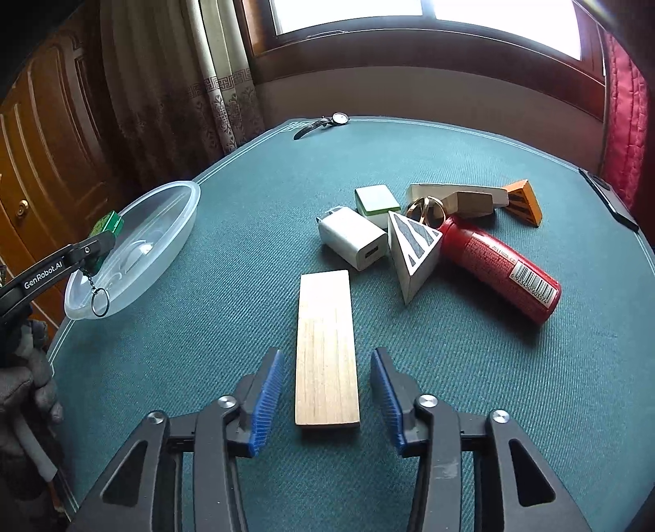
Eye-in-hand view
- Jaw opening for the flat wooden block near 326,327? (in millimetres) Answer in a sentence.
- Side to side, the width of the flat wooden block near 326,327 is about 30 millimetres.
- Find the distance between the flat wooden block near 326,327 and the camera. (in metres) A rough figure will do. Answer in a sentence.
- Seen from the camera, the flat wooden block near 326,327 lies at a depth of 0.13 metres.
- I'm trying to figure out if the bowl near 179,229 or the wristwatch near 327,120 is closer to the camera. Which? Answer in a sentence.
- Of the bowl near 179,229 and the wristwatch near 327,120, nearest the camera position is the bowl.
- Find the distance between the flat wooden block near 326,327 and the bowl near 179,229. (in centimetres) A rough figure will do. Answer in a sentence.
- Between the flat wooden block near 326,327 and the bowl near 179,229, the distance is 17 centimetres.
